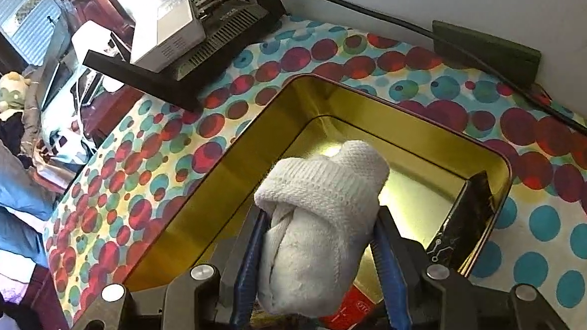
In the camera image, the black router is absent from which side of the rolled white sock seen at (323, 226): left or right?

right

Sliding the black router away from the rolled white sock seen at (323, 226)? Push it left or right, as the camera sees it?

left

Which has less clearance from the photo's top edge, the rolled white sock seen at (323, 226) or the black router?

the black router

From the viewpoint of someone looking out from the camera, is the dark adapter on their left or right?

right

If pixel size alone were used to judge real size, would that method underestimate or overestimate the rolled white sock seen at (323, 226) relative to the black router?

overestimate

